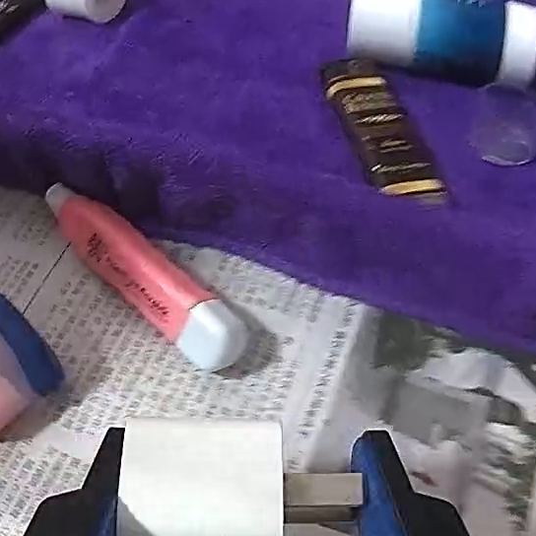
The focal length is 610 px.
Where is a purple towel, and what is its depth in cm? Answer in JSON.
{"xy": [188, 112], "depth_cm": 22.5}
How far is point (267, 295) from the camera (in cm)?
18.1
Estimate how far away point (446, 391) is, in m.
0.16
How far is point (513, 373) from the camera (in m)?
0.16
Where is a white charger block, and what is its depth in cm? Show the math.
Pixel: (199, 486)
Edges: (119, 494), (284, 496)
Size in pixels = √((284 − 119)² + (496 − 494)²) = 165 px
Real size ≈ 2.8 cm
Depth = focal length × real size / size in pixels = 610 × 2.8 / 165 = 10.4 cm
